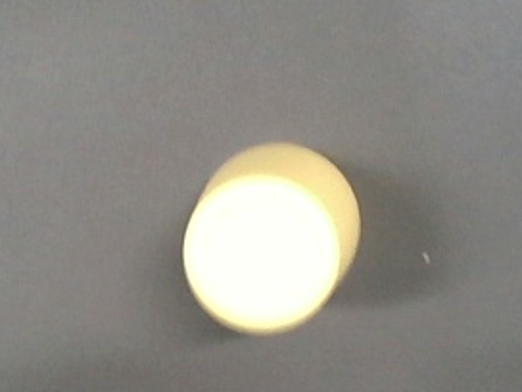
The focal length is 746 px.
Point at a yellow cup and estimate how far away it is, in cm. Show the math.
Pixel: (263, 247)
Edge pixels: (196, 202), (345, 277)
Size in pixels = √((345 − 196)² + (277 − 202)²) = 167 px
Real size ≈ 6.2 cm
Depth = focal length × real size / size in pixels = 746 × 6.2 / 167 = 27.7 cm
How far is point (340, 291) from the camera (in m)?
0.35
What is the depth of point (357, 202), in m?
0.34
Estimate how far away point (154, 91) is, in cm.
34.7
